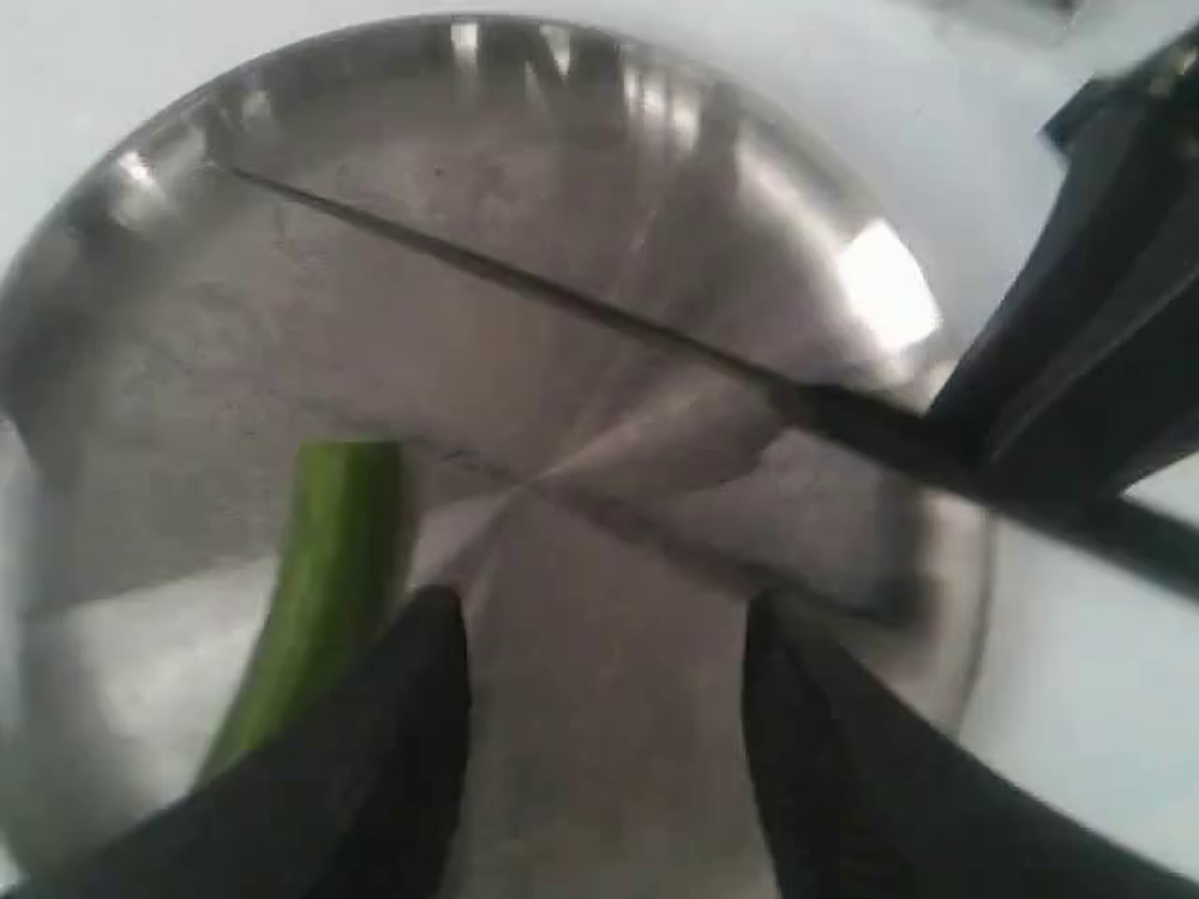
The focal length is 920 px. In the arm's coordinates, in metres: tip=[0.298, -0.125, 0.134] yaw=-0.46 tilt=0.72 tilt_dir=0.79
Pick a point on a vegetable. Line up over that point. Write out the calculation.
Vegetable: at (351, 529)
Spot straight below the gripper: (474, 683)
Gap right in the picture ≈ -0.033 m
Gap up in the picture ≈ 0.034 m
Picture right, in the arm's axes = (cos(yaw), sin(yaw)) = (cos(-0.46), sin(-0.46)) = (0.896, -0.444)
Picture up, in the arm's axes = (-sin(yaw), cos(yaw)) = (0.444, 0.896)
Move = gap right × picture right + gap up × picture up = -0.033 × (0.896, -0.444) + 0.034 × (0.444, 0.896) = (-0.014, 0.045) m
Goal = tip + move = (0.298, -0.125) + (-0.014, 0.045) = (0.284, -0.080) m
Distance to move = √((-0.014)² + 0.045²) = 0.047 m
Already lined up (within 0.02 m)? 0.047 ≥ 0.02, so no
